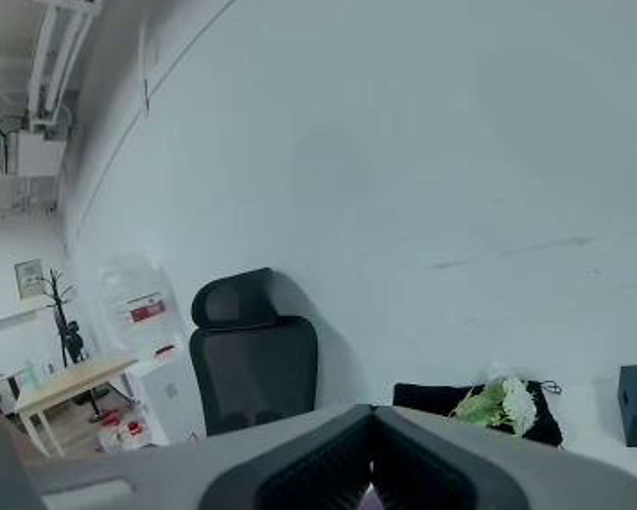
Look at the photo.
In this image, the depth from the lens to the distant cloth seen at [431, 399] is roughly 51.2 centimeters.
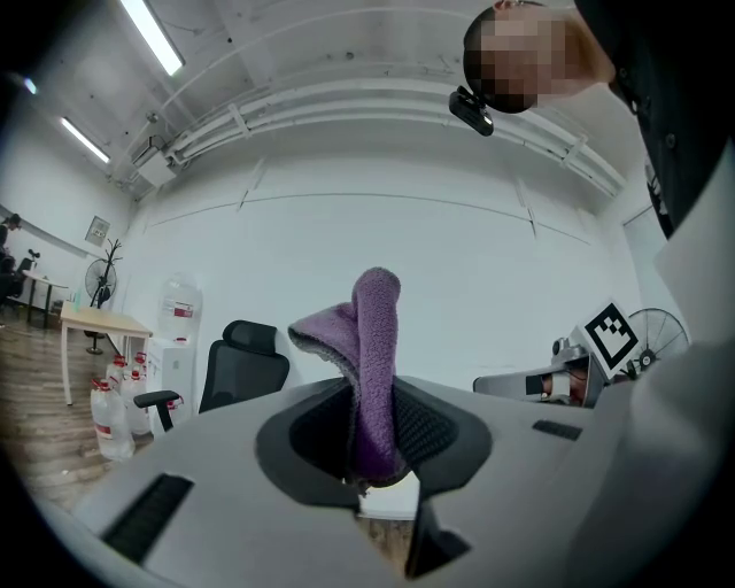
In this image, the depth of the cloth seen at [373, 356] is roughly 9.7 centimeters.
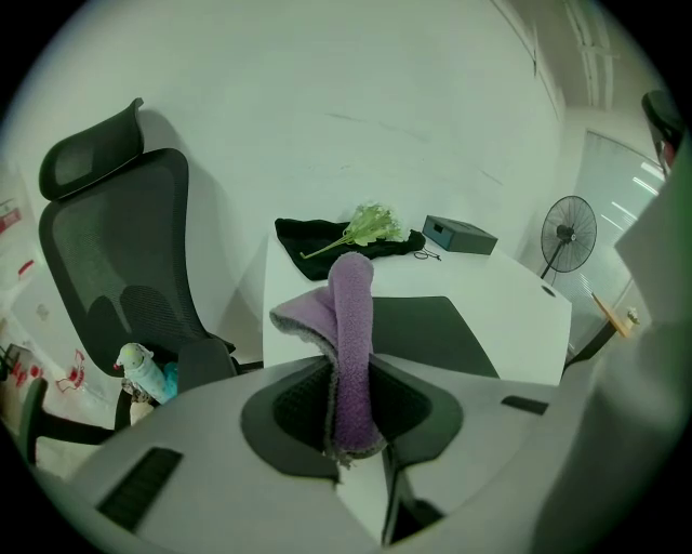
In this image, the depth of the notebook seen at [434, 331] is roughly 18.2 centimeters.
